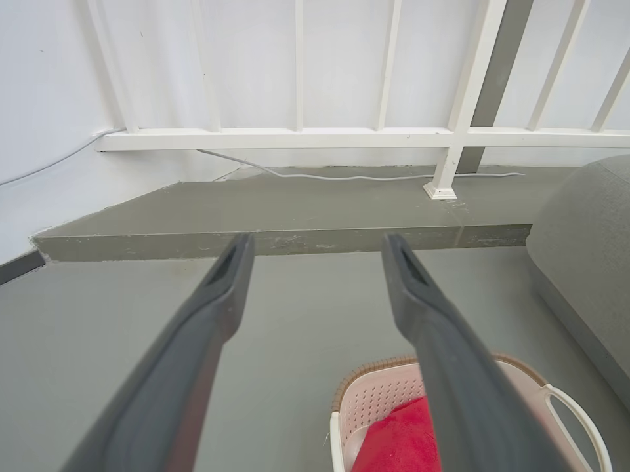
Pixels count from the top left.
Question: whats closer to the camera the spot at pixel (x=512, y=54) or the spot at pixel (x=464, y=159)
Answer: The spot at pixel (x=512, y=54)

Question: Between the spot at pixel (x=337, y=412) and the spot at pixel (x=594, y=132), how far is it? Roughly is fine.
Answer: 963 mm

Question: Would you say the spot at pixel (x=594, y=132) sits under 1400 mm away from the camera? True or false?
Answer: True

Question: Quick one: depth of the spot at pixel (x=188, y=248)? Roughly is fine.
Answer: 761 mm

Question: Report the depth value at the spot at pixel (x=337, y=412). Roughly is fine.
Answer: 377 mm

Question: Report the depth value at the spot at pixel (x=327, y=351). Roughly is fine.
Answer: 603 mm

